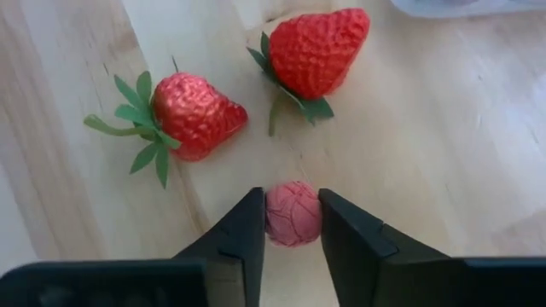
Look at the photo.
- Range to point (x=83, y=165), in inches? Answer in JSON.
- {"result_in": 4.7}
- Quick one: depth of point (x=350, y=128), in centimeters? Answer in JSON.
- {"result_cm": 12.0}
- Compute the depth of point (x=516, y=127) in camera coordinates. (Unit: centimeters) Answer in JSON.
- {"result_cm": 11.9}
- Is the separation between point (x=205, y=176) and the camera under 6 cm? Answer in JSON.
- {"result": false}
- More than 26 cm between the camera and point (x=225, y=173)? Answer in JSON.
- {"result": false}
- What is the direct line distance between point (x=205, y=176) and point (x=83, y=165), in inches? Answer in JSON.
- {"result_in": 2.1}
